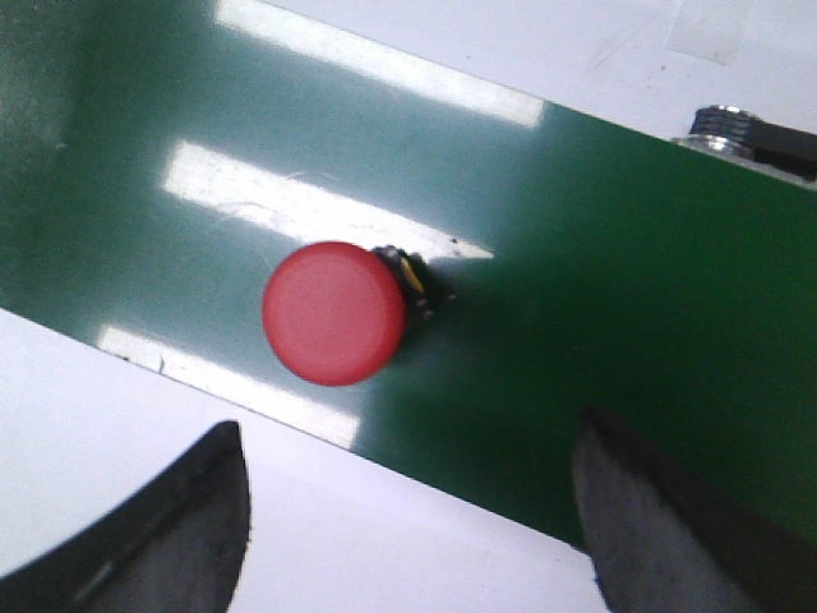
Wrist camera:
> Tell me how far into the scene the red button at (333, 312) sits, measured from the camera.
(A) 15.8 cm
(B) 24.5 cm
(A)
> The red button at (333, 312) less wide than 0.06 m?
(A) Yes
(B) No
(A)
